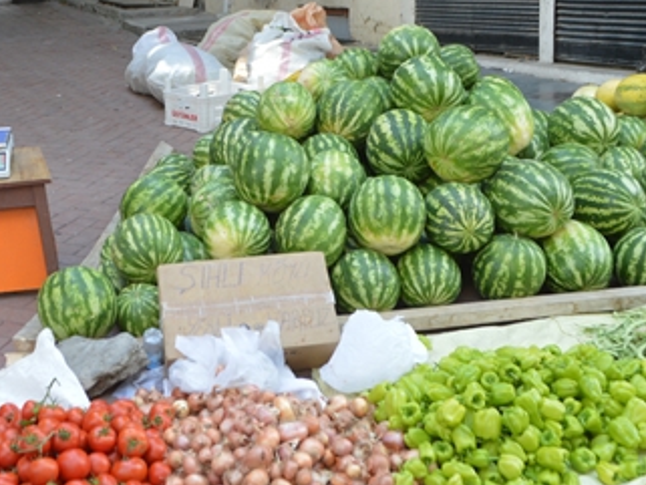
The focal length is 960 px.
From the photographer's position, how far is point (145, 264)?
428cm

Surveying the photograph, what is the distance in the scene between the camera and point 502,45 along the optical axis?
9.42 m

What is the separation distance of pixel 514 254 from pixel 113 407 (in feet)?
6.34

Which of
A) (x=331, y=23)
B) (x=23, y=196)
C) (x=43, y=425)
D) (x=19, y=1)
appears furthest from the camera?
(x=19, y=1)

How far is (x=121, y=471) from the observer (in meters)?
2.99

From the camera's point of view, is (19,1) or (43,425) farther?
(19,1)

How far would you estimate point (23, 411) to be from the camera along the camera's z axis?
3.19m

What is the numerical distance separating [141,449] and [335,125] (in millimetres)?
2144

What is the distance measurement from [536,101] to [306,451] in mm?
5083

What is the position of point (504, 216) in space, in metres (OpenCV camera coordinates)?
(0.79, -0.12, 4.33)

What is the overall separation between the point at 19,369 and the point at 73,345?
258 millimetres

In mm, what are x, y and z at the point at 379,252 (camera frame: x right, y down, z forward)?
(244, 44, 4280)

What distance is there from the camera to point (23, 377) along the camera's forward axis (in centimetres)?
361

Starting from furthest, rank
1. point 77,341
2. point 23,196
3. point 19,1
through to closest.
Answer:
point 19,1 → point 23,196 → point 77,341

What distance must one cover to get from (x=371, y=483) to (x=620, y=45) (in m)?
5.87

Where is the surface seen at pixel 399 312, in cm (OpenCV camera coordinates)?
(33, 31, 423)

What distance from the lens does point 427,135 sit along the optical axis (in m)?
4.37

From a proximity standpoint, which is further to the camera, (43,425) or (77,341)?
(77,341)

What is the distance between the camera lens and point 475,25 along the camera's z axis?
31.9 feet

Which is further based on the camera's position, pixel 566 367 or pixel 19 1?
pixel 19 1

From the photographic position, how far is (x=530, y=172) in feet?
14.2

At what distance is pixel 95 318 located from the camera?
403cm

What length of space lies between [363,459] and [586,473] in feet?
2.45
